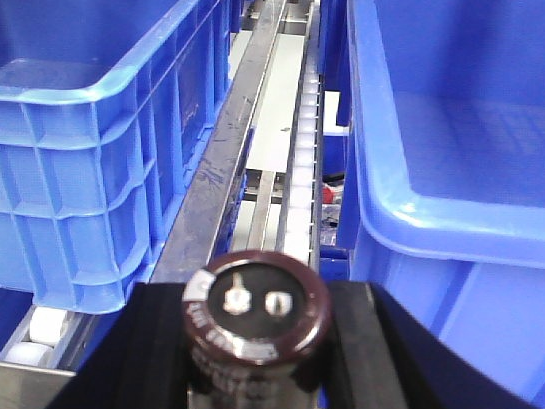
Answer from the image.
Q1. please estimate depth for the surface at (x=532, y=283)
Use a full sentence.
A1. Along the camera's viewing axis, the surface at (x=532, y=283) is 20.9 cm out.

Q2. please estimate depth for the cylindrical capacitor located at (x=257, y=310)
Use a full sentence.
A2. Along the camera's viewing axis, the cylindrical capacitor located at (x=257, y=310) is 9.4 cm out.

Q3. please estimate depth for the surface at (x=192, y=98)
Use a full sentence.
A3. Along the camera's viewing axis, the surface at (x=192, y=98) is 45.2 cm out.

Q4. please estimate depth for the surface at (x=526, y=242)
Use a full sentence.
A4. Along the camera's viewing axis, the surface at (x=526, y=242) is 18.3 cm out.

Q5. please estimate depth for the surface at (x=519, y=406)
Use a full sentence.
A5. Along the camera's viewing axis, the surface at (x=519, y=406) is 7.3 cm out.

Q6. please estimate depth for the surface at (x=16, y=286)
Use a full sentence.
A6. Along the camera's viewing axis, the surface at (x=16, y=286) is 34.1 cm out.

